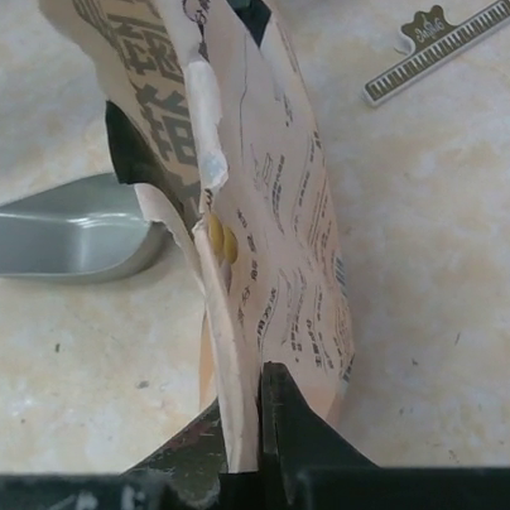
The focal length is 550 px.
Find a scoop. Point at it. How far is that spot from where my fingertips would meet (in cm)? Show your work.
Where the fingertips would meet: pixel (264, 374), depth ≈ 14.9 cm
Scoop: pixel (68, 235), depth ≈ 40.9 cm
Ahead = object depth − fingertip depth = 40.9 − 14.9 = 26.0 cm
Right of the fingertips ≈ -15.4 cm
Down from the fingertips ≈ -6.8 cm
Straight-line distance = √(ahead² + right² + down²) = √(26.0² + (-15.4)² + (-6.8)²) = 31.0 cm
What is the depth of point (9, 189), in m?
0.445
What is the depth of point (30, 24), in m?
0.523
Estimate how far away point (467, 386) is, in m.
0.334
